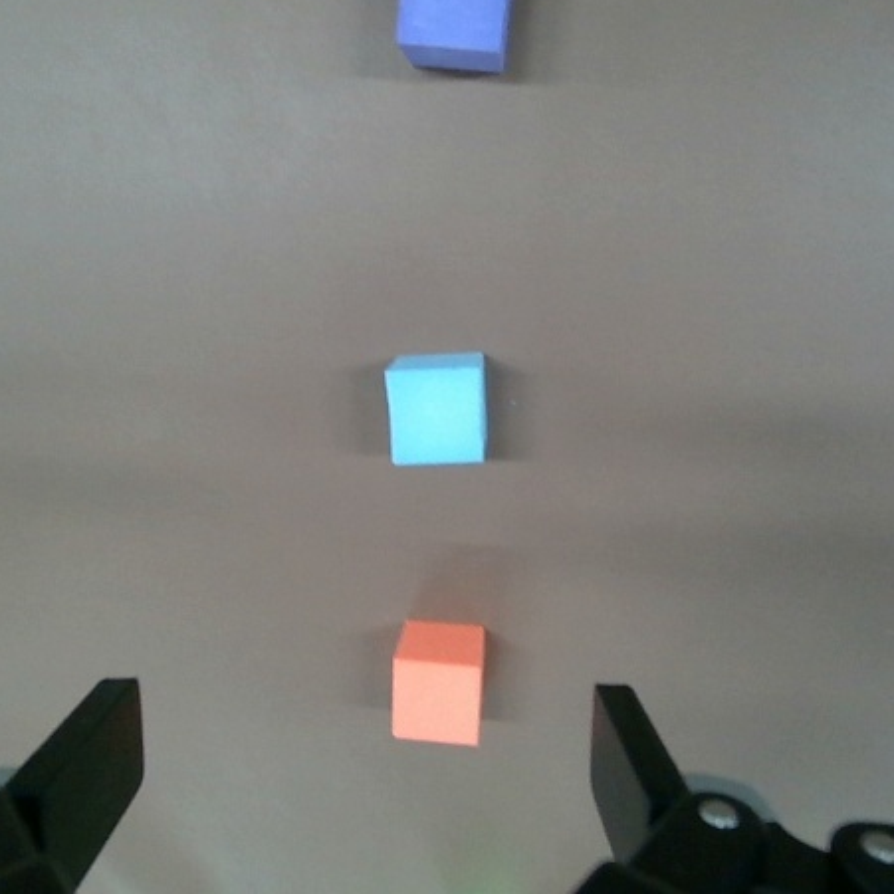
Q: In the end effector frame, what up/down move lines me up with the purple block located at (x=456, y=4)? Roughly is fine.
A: up: 260 millimetres
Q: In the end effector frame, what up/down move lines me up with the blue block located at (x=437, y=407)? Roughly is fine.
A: up: 31 millimetres
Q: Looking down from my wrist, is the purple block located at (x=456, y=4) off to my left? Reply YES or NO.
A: NO
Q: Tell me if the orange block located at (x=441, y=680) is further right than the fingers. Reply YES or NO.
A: YES
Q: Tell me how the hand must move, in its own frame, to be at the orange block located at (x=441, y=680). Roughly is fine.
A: right: 25 millimetres, then down: 163 millimetres, then forward: 354 millimetres
